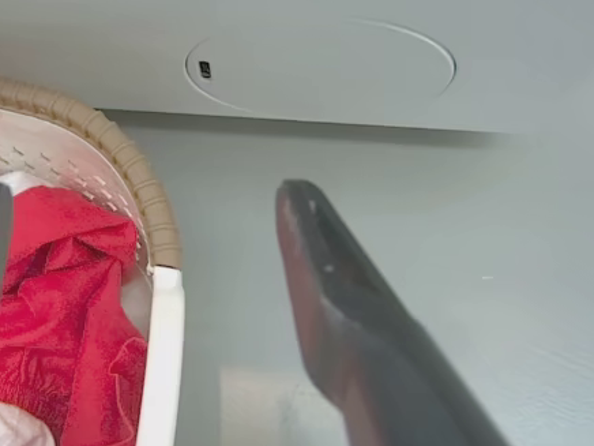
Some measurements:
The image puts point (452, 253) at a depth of 354 millimeters.
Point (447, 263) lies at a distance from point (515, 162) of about 63 millimeters.
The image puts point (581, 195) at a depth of 360 millimeters.
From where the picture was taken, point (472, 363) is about 340 millimeters away.
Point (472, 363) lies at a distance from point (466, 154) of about 105 millimeters.
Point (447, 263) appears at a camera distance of 353 millimeters.
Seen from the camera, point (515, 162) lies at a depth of 365 millimeters.
